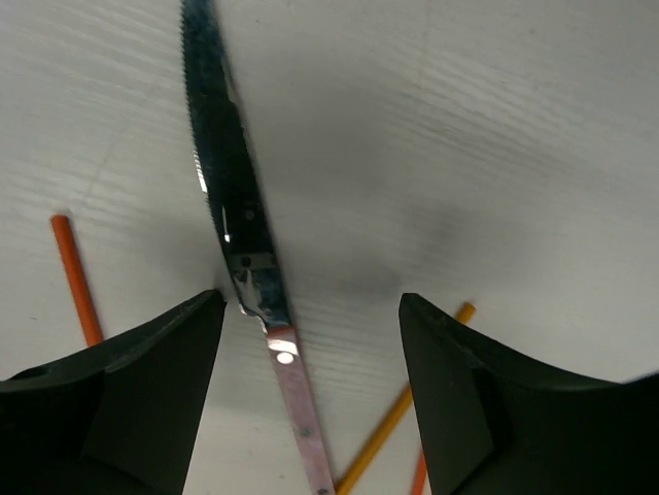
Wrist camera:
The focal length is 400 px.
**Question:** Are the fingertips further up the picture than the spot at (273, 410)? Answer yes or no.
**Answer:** Yes.

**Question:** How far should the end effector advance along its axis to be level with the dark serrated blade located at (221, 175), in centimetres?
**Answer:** 1.9 centimetres from the fingertips.

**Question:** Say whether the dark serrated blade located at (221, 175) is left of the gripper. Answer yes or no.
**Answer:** Yes

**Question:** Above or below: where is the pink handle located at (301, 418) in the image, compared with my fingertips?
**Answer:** The pink handle located at (301, 418) appears below the fingertips in the image.

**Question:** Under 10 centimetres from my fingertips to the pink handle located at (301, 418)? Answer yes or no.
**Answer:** Yes

